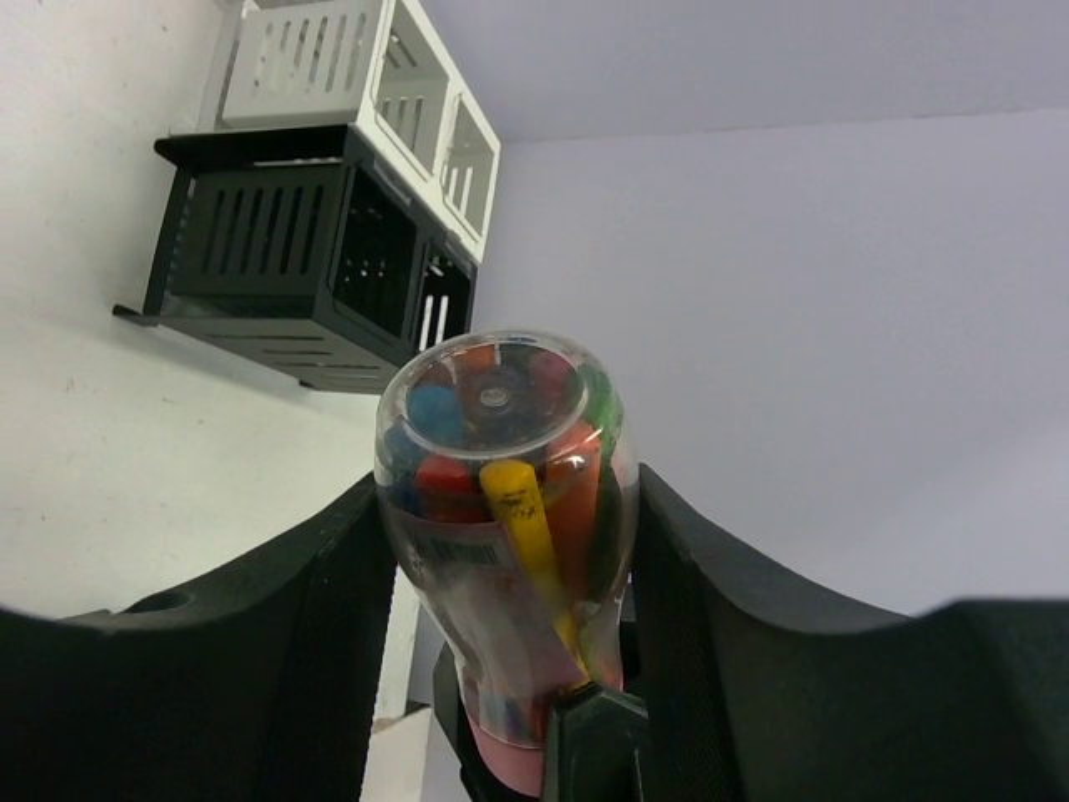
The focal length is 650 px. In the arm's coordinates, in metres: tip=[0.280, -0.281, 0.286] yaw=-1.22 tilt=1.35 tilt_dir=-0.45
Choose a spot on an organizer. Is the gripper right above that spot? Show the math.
Organizer: pixel (301, 251)
Where the gripper would land: left of the picture
Gap right in the picture ≈ 0.154 m
Gap up in the picture ≈ 0.085 m
Picture right, in the arm's axes = (cos(yaw), sin(yaw)) = (cos(-1.22), sin(-1.22)) = (0.344, -0.939)
Picture up, in the arm's axes = (-sin(yaw), cos(yaw)) = (0.939, 0.344)
Move = gap right × picture right + gap up × picture up = 0.154 × (0.344, -0.939) + 0.085 × (0.939, 0.344) = (0.133, -0.115) m
New position = tip + move = (0.280, -0.281) + (0.133, -0.115) = (0.413, -0.396) m
Distance to move = √(0.133² + (-0.115)²) = 0.176 m
Lined up (within 0.02 m)? 0.176 ≥ 0.02, so no
